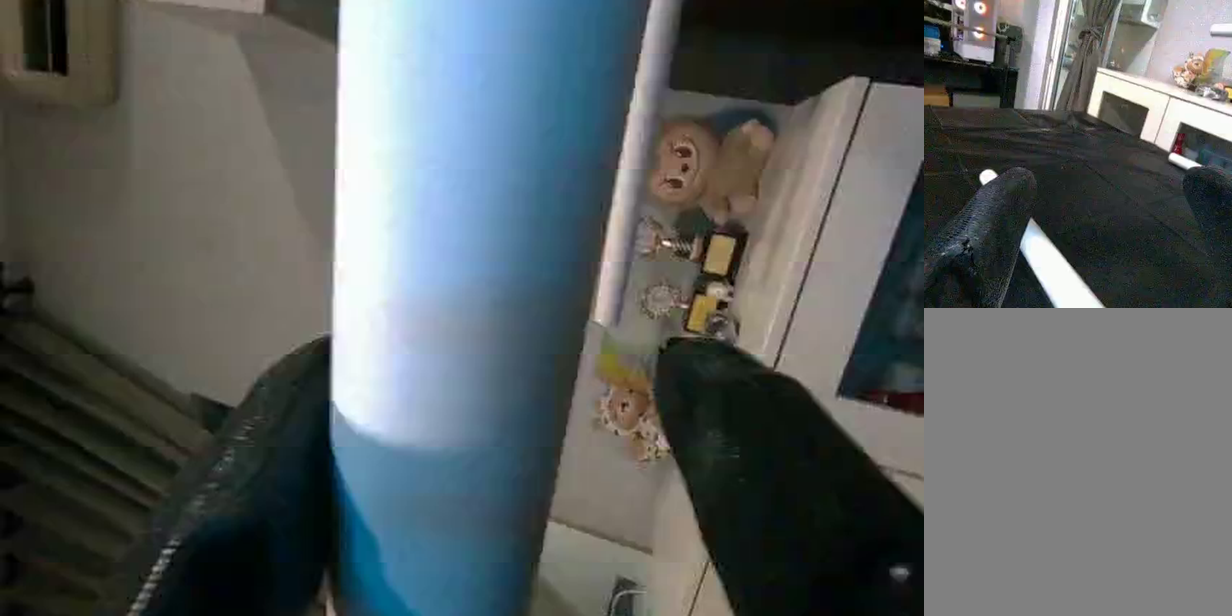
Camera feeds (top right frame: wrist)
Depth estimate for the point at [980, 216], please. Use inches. I'd say 2.7 inches.
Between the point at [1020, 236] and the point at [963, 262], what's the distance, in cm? Around 2.9 centimetres.
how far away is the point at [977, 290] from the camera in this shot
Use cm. The point at [977, 290] sits about 6.1 centimetres away.
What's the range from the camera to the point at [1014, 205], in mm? It's 81 millimetres away.
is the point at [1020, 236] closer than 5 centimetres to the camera No
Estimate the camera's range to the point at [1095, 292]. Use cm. 26.3 centimetres or so.
